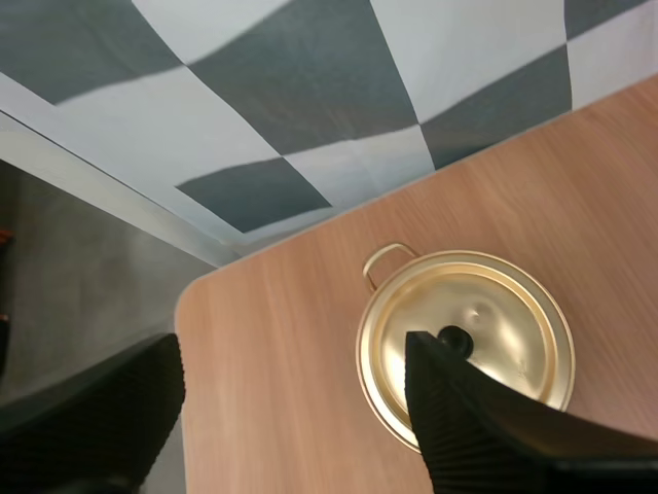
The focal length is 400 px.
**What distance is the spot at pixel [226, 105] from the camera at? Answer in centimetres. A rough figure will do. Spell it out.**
Thirty-eight centimetres.

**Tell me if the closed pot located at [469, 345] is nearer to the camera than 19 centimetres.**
Nope.

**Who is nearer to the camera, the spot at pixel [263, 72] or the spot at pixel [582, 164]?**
The spot at pixel [263, 72].

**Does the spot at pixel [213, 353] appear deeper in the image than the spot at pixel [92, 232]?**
Nope.

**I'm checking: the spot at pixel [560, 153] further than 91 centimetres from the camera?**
Nope.

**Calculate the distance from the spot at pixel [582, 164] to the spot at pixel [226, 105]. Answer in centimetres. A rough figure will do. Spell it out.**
Thirty-six centimetres.

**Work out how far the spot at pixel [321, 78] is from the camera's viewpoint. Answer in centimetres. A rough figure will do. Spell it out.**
Thirty-seven centimetres.

